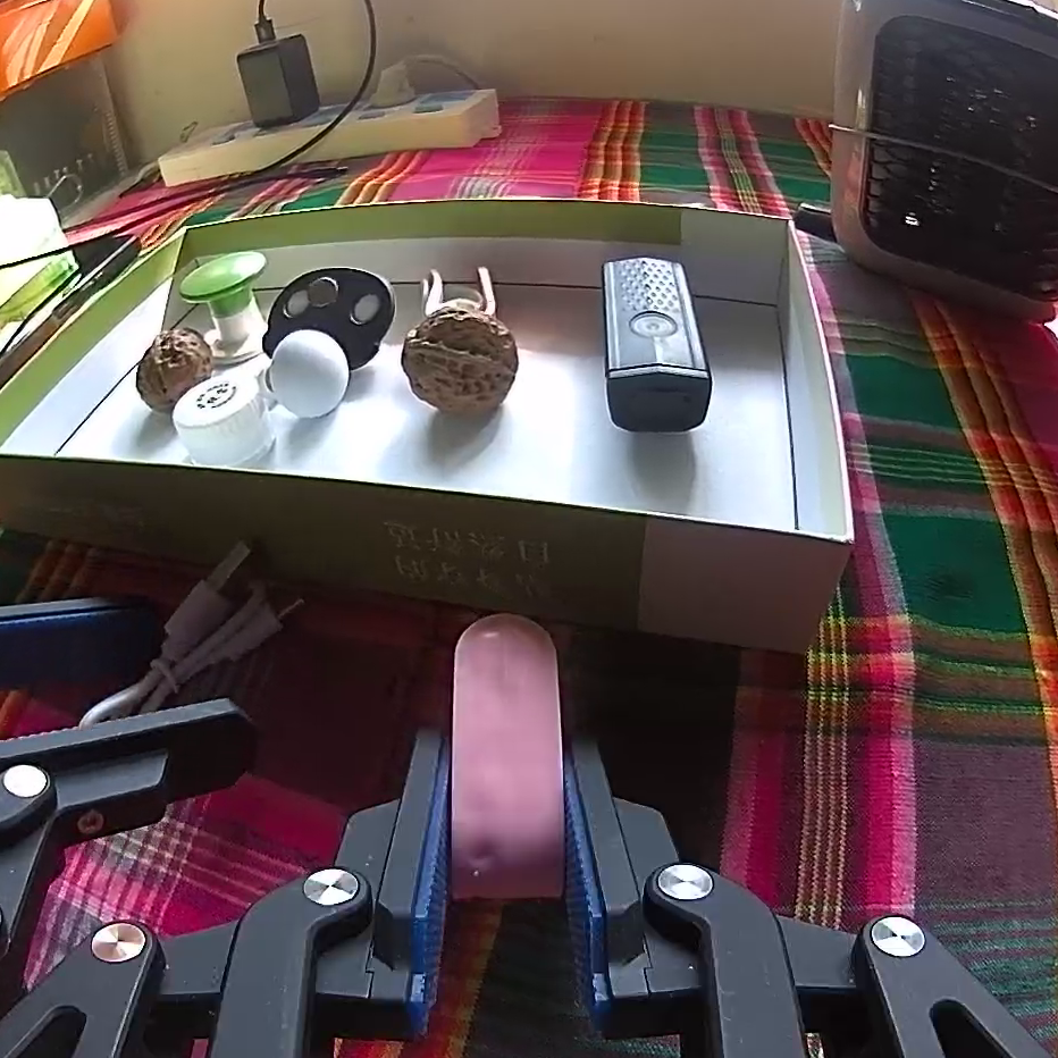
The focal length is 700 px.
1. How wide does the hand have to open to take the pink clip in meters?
0.017 meters
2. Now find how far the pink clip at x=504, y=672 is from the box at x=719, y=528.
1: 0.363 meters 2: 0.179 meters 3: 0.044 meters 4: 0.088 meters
3
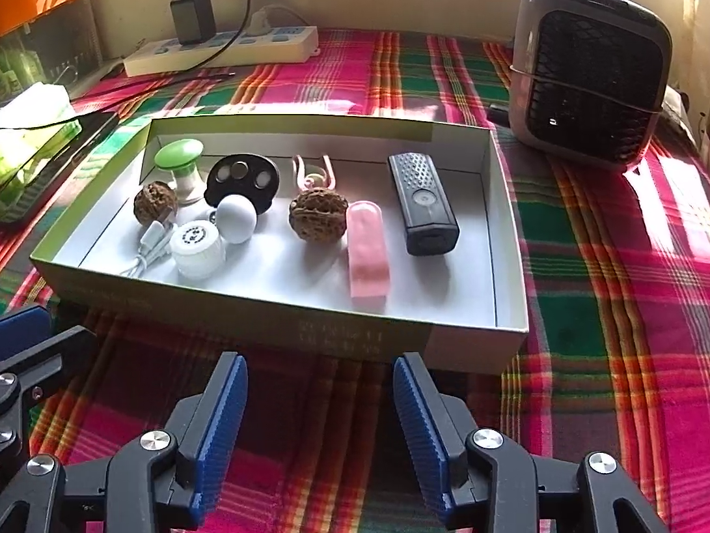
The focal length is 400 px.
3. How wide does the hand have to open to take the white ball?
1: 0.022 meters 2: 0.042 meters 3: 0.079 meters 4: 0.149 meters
1
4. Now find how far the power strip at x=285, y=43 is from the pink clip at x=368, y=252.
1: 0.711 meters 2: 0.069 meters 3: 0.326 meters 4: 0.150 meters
3
